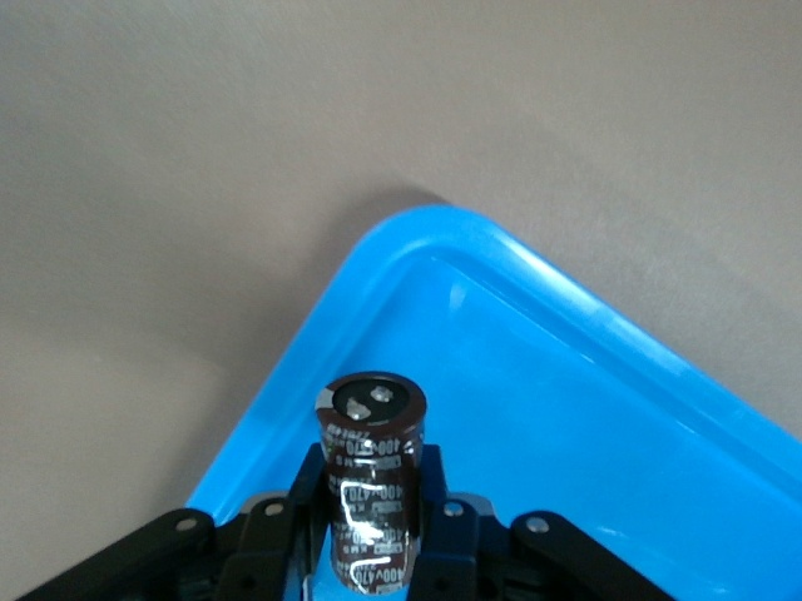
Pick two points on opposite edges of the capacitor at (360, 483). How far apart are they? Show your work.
True span ≈ 2.5 cm
Edge pixels: (328, 483), (420, 483)
Span in the image = 420 − 328 = 92 px
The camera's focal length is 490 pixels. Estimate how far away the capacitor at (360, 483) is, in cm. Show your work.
Distance from the camera = focal length × true span ÷ span in the image = 490 × 2.5 ÷ 92 = 13.3 cm
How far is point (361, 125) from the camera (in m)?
0.19
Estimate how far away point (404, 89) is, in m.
0.18
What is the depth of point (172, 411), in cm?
22.0
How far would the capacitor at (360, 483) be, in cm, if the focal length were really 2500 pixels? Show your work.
Distance from the camera = focal length × true span ÷ span in the image = 2500 × 2.5 ÷ 92 = 67.9 cm
